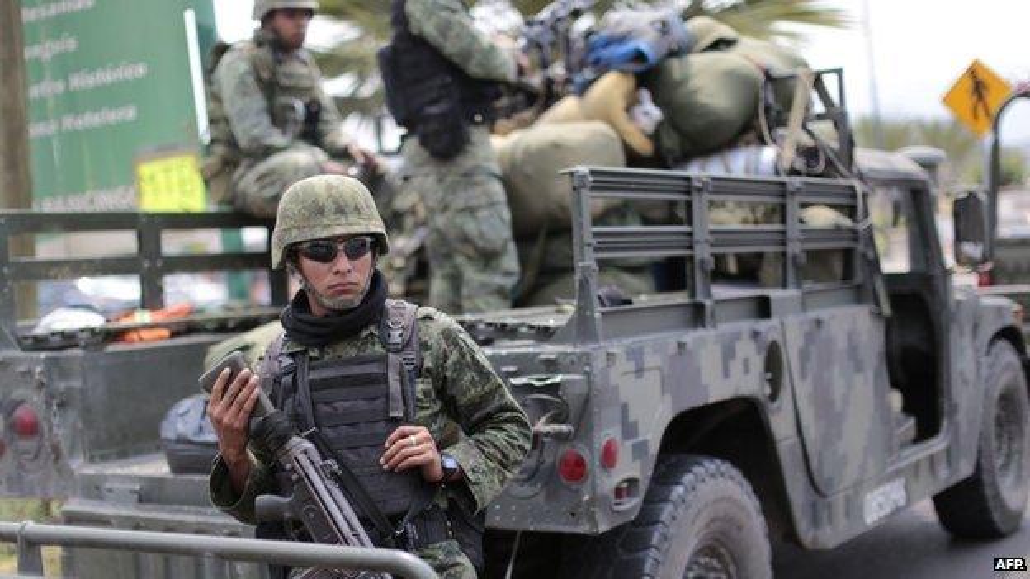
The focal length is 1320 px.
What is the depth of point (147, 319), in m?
5.021
